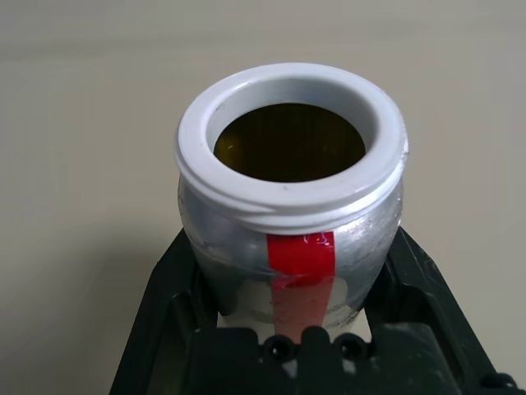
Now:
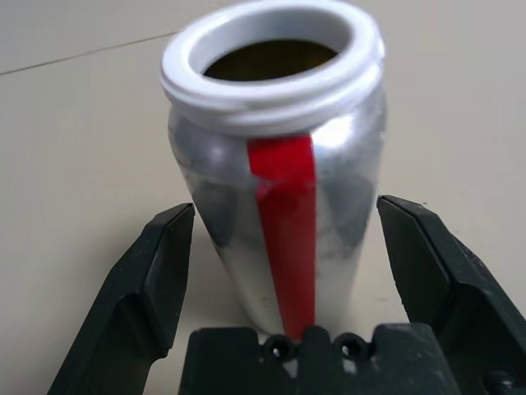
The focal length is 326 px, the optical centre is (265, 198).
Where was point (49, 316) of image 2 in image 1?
[38, 335]
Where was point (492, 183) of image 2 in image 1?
[498, 267]
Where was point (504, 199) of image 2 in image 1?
[506, 288]
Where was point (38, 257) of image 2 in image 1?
[33, 265]
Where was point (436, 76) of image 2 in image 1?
[460, 131]
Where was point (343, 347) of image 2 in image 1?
on the gripper
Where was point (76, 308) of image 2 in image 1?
[66, 331]
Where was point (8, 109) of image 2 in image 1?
[19, 83]
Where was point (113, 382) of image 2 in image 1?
on the gripper
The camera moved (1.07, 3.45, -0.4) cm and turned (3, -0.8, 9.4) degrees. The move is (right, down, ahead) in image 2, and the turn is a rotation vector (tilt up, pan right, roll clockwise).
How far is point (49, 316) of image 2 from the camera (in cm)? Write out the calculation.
Match in image 1: (38, 335)
Lens distortion: small
Corrected for the turn = (38, 335) rotated by (-3, 0.8, -9.4) degrees = (66, 390)
Shift in y = 390 - 316 = 74 px
Pixels from centre = 390 - 198 = 192 px
Depth = (focal length · move down - pixels from centre · move ahead) / shift = (326 · 3.45 - 192 · (-0.4)) / 74 = (1124.7 - (-76.8)) / 74 = 1201.5 / 74 = 16.2 cm
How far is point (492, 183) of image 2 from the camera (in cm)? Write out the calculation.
Match in image 1: (498, 267)
Lens distortion: small
Corrected for the turn = (498, 267) rotated by (-3, 0.8, -9.4) degrees = (517, 245)
Shift in y = 245 - 183 = 62 px
Pixels from centre = 245 - 198 = 47 px
Depth = (focal length · move down - pixels from centre · move ahead) / shift = (326 · 3.45 - 47 · (-0.4)) / 62 = (1124.7 - (-18.8)) / 62 = 1143.5 / 62 = 18.4 cm
